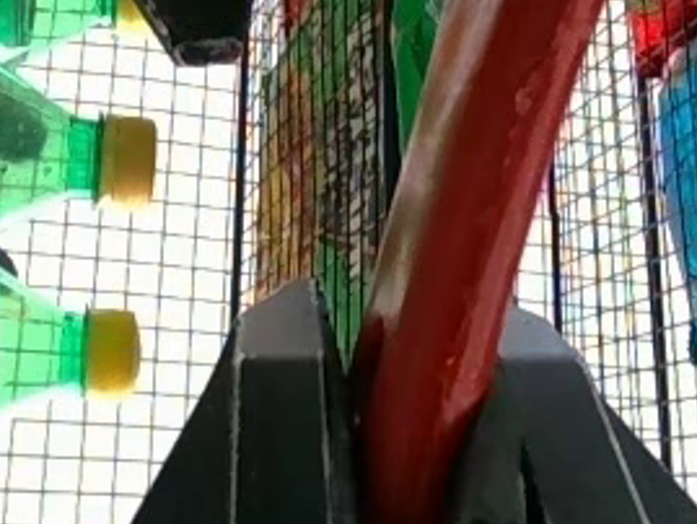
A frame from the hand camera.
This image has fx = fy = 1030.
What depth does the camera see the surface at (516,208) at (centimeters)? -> 6.8cm
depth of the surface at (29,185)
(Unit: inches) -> 11.8in
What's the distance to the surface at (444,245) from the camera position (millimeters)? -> 69mm
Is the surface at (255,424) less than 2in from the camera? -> no
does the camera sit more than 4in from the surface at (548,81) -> no
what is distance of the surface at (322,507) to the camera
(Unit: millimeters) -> 65mm
